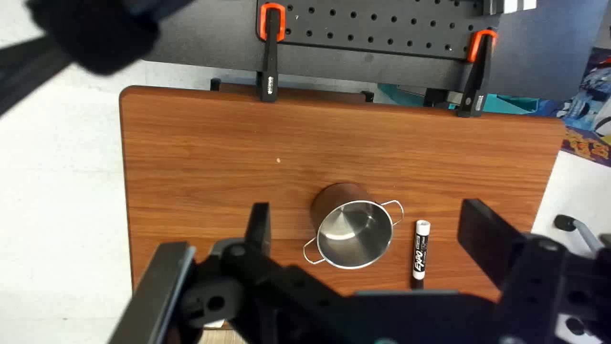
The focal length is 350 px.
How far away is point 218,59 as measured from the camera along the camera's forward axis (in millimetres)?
418

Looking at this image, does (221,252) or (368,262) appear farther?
(368,262)

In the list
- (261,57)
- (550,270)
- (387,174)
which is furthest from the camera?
(387,174)

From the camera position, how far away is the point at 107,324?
56.35 inches

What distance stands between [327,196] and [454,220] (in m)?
0.211

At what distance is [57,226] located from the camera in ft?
4.122

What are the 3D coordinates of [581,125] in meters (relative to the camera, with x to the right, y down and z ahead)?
(0.910, -0.156, 1.155)

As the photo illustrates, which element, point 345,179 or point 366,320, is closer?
point 366,320

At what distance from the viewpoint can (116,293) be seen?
138.4cm

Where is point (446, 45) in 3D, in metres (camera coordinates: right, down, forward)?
(0.178, -0.160, 0.441)

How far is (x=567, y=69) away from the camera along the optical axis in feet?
1.557

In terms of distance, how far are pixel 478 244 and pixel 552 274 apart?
0.169ft

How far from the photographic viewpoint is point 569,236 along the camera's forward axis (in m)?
1.635

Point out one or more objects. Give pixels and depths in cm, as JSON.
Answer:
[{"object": "reddish-brown table", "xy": [201, 157], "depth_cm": 44.3}]

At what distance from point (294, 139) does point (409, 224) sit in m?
0.217

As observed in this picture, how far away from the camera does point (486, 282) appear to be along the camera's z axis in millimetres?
576

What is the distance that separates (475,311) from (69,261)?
5.106ft

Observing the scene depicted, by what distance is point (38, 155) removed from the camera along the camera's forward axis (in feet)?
3.825
